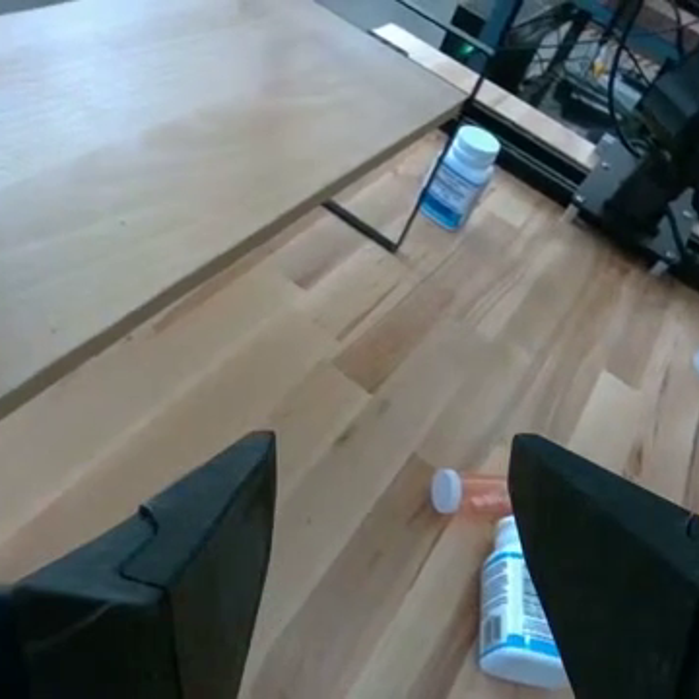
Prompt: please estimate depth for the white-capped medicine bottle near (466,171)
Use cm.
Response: I'd estimate 54.8 centimetres.

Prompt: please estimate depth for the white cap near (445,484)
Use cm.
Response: I'd estimate 38.3 centimetres.

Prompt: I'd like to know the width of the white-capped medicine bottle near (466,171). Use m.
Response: Maybe 0.043 metres.

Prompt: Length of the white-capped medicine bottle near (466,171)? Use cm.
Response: I make the white-capped medicine bottle near (466,171) about 8.7 centimetres.

